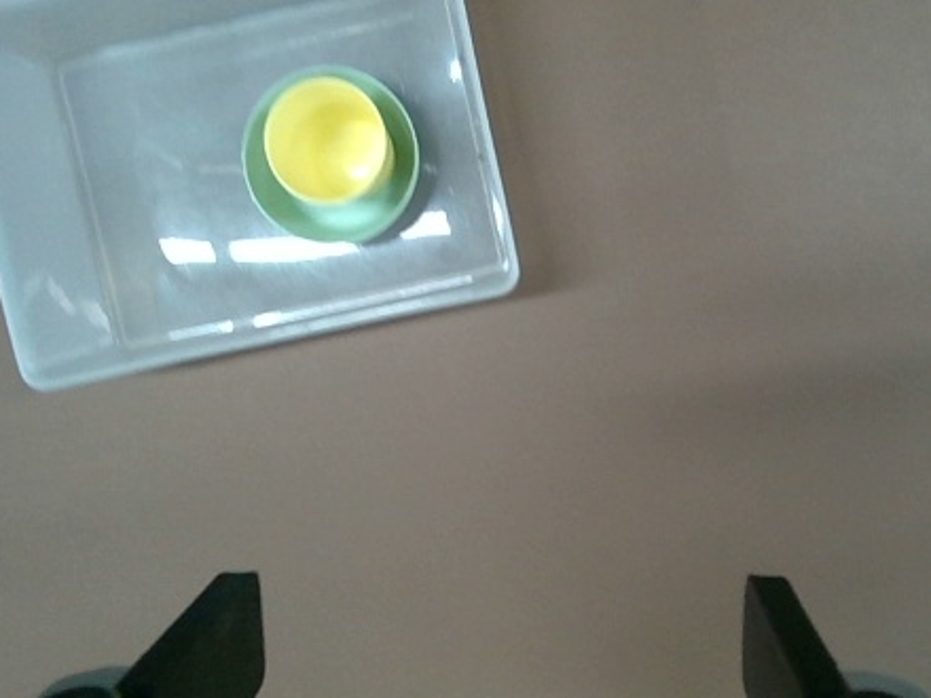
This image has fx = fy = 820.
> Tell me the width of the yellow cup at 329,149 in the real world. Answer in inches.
Around 3.0 inches
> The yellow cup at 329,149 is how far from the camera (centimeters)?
Around 53.5 centimeters
